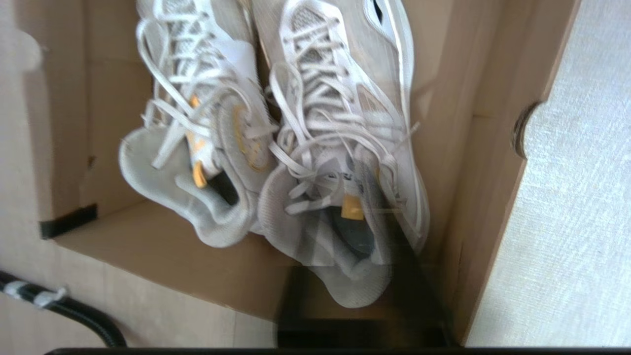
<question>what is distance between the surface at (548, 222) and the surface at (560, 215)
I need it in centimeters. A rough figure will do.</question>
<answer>It comes to 1 centimeter.</answer>
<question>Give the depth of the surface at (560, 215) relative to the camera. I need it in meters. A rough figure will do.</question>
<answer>Depth: 0.28 meters.</answer>
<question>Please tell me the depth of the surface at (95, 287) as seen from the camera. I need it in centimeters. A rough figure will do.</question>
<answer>Depth: 41 centimeters.</answer>
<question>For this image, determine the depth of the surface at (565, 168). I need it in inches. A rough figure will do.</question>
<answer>The surface at (565, 168) sits about 11 inches away.</answer>
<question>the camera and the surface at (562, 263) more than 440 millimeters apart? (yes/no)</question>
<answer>No.</answer>
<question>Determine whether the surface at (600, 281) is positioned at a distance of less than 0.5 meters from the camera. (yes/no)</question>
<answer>Yes.</answer>
